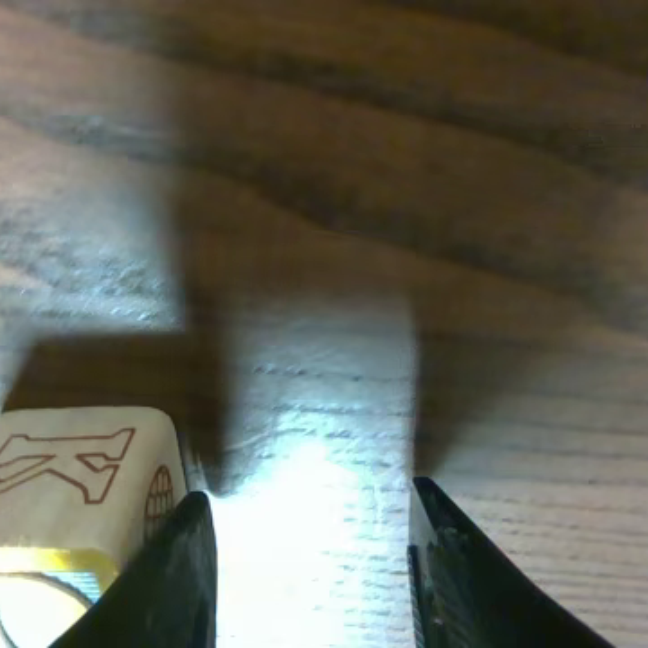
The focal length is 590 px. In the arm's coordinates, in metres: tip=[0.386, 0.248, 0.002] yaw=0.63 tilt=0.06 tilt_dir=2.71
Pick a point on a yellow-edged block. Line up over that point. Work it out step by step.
Yellow-edged block: pixel (67, 488)
Where the gripper would land: (295, 500)
Error right in the image ≈ -0.031 m
Error up in the image ≈ 0.017 m
Image right, in the arm's axes = (cos(yaw), sin(yaw)) = (cos(0.63), sin(0.63)) = (0.808, 0.589)
Image up, in the arm's axes = (-sin(yaw), cos(yaw)) = (-0.589, 0.808)
Move = error right × image right + error up × image up = -0.031 × (0.808, 0.589) + 0.017 × (-0.589, 0.808) = (-0.035, -0.005) m
Goal = tip + move = (0.386, 0.248) + (-0.035, -0.005) = (0.351, 0.243) m
Distance to move = √((-0.035)² + (-0.005)²) = 0.035 m
Lined up before moving (within 0.02 m)? 0.035 ≥ 0.02, so no
